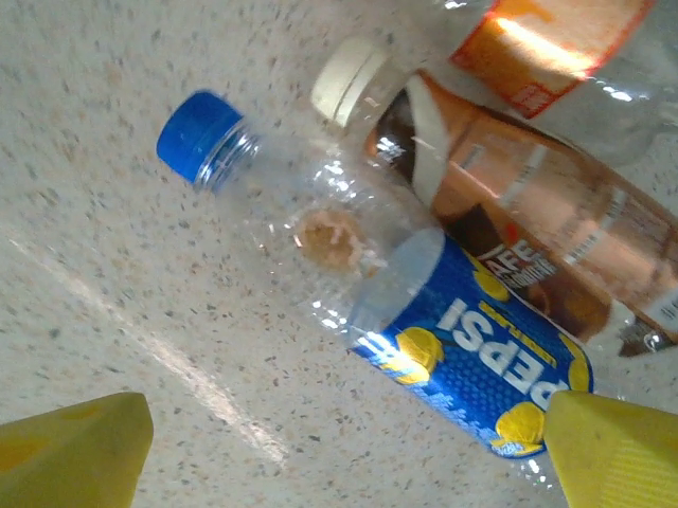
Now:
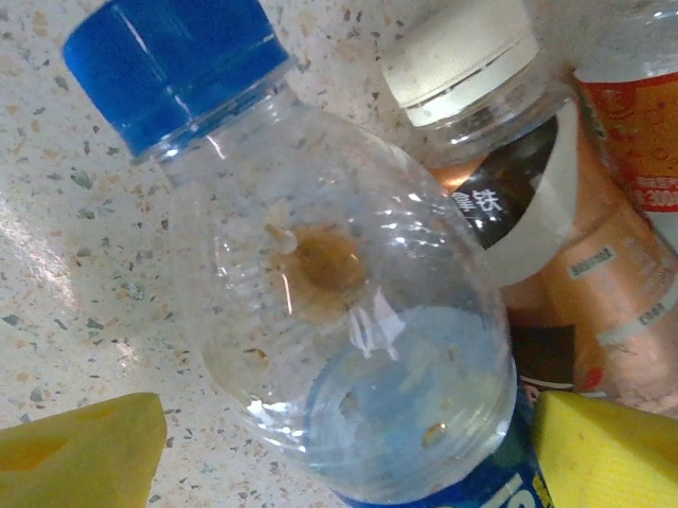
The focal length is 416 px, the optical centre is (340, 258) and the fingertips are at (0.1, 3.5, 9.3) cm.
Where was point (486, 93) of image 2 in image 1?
[361, 92]
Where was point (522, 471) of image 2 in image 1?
[465, 298]
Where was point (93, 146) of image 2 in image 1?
[185, 205]
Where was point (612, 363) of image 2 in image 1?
[515, 216]
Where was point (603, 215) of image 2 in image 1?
[467, 128]
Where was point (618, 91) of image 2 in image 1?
[460, 55]
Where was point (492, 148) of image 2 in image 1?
[378, 119]
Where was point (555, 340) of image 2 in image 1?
[476, 218]
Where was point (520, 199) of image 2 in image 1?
[409, 139]
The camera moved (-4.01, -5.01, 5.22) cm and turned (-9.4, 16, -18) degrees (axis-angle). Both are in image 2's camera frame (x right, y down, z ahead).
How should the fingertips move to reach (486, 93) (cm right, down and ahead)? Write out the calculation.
In image 1: (361, 92)
Lens distortion: small
Without the rotation = (361, 92) rotated by (9.4, -16, 18) degrees = (309, 3)
Disparity in x = 309 - 486 = -177 px
Pixels from centre = 309 - 340 = -31 px
Depth = (focal length * move right - pixels from centre * move ahead) / disparity = (416 * (-4.01) - (-31) * 5.22) / (-177) = (-1668.16 - (-161.82)) / (-177) = -1506.34 / (-177) = 8.5 cm
Right of the camera = (x - centre x) * depth / focal length = (486 - 340) * 8.5 / 416 = 3.0 cm
Down from the camera = (y - centre y) * depth / focal length = (93 - 258) * 8.5 / 416 = -3.4 cm
Offset = (right, down, depth) - fingertips = (3.0, -3.4, 8.5) - (0.1, 3.5, 9.3) = (2.9, -6.9, -0.8) cm
Would closing now pinch that exact spot? no
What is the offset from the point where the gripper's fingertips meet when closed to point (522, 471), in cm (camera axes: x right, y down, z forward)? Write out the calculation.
In image 1: (465, 298)
Lens distortion: small
Without the rotation = (465, 298) rotated by (9.4, -16, 18) degrees = (339, 247)
Disparity in y = 247 - 471 = -224 px
Pixels from centre = 247 - 258 = -11 px
Depth = (focal length * move down - pixels from centre * move ahead) / disparity = (416 * (-5.01) - (-11) * 5.22) / (-224) = (-2084.16 - (-57.42)) / (-224) = -2026.74 / (-224) = 9.0 cm
Right of the camera = (x - centre x) * depth / focal length = (522 - 340) * 9.0 / 416 = 3.9 cm
Down from the camera = (y - centre y) * depth / focal length = (471 - 258) * 9.0 / 416 = 4.6 cm
Offset = (right, down, depth) - fingertips = (3.9, 4.6, 9.0) - (0.1, 3.5, 9.3) = (3.8, 1.1, -0.3) cm
Would closing now pinch that exact spot? maybe
